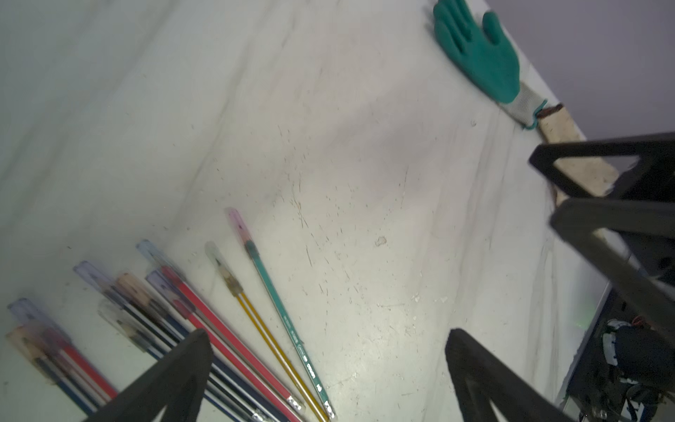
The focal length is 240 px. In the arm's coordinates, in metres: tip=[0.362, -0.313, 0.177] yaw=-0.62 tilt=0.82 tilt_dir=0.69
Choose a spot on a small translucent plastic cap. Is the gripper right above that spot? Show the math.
Small translucent plastic cap: at (238, 222)
Where the gripper would land: (293, 312)
Gap right in the picture ~ -0.058 m
Gap up in the picture ~ 0.078 m
Picture right, in the arm's axes = (cos(yaw), sin(yaw)) = (cos(-0.62), sin(-0.62)) = (0.814, -0.581)
Picture up, in the arm's axes = (-sin(yaw), cos(yaw)) = (0.581, 0.814)
Move = gap right * picture right + gap up * picture up = -0.058 * (0.814, -0.581) + 0.078 * (0.581, 0.814) = (-0.002, 0.097) m
Target = tip + move = (0.362, -0.313) + (-0.002, 0.097) = (0.360, -0.216) m
Length of the move = sqrt((-0.002)**2 + 0.097**2) = 0.097 m
Lined up (within 0.02 m)? 0.097 >= 0.02, so no
